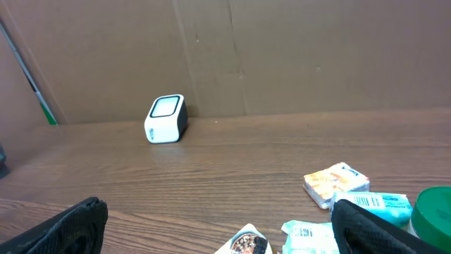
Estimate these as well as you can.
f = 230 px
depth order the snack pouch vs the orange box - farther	the orange box
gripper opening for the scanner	11 centimetres
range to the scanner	57 centimetres
